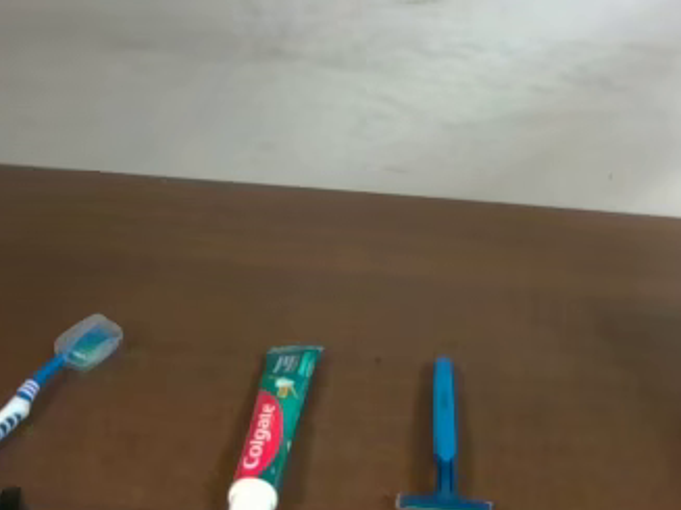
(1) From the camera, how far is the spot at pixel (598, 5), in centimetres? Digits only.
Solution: 52.9
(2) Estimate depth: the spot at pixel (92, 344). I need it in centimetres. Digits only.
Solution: 39.4
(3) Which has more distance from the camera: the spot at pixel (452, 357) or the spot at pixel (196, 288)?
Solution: spot at pixel (196, 288)
